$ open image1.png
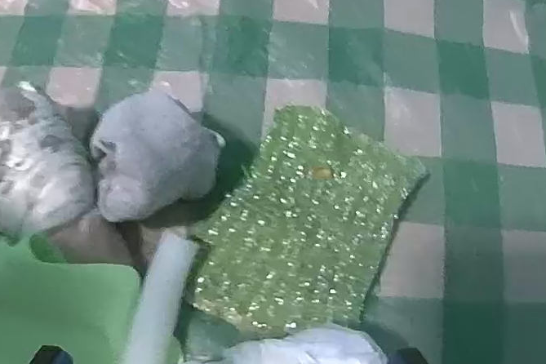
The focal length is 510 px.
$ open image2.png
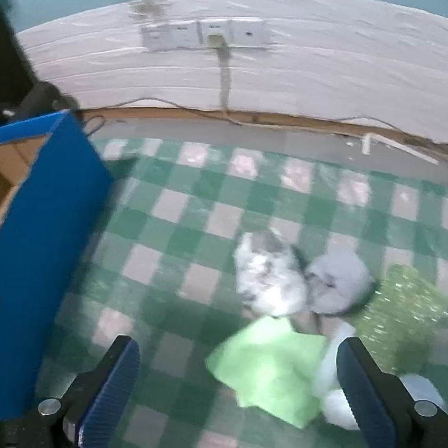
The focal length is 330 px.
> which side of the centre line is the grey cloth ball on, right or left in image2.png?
Right
